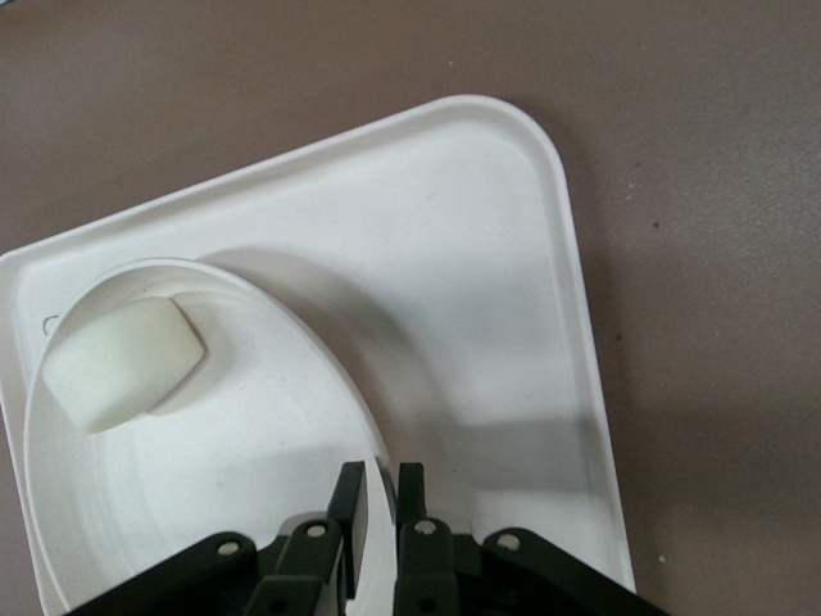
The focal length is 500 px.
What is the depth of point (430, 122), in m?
0.17
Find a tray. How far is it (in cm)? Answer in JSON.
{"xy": [488, 257], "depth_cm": 16.8}
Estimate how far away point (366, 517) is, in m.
0.15
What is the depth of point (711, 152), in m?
0.14
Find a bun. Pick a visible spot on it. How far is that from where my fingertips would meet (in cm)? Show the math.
Where the fingertips would meet: pixel (381, 490), depth ≈ 16.4 cm
Bun: pixel (122, 361), depth ≈ 18.9 cm
Ahead = object depth - fingertip depth = 18.9 - 16.4 = 2.5 cm
Right of the fingertips ≈ -10.1 cm
Down from the fingertips ≈ -4.0 cm
Distance = √(ahead² + right² + down²) = √(2.5² + (-10.1)² + (-4.0)²) = 11.1 cm
